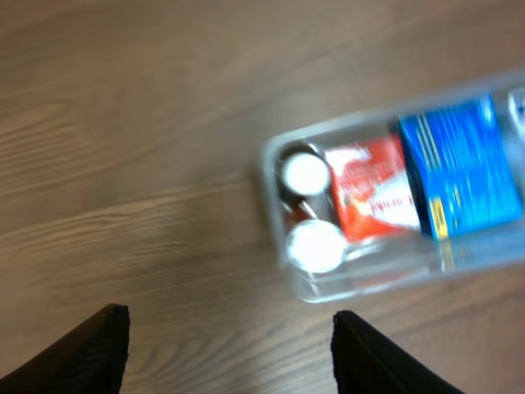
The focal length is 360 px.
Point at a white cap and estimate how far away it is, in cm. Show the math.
Position in the image: (306, 170)
Edges: (281, 174), (329, 174)
Span in pixels = 329 - 281 = 48 px
True span ≈ 3.3 cm
Depth = focal length · true span / span in pixels = 360 · 3.3 / 48 = 24.8 cm
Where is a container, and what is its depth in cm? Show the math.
Position in the image: (404, 258)
Edges: (413, 100), (454, 275)
Span in pixels = √((454 - 413)² + (275 - 100)²) = 180 px
True span ≈ 18.2 cm
Depth = focal length · true span / span in pixels = 360 · 18.2 / 180 = 36.4 cm
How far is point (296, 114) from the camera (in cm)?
36.0
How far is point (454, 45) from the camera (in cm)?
34.5
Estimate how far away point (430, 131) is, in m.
0.319
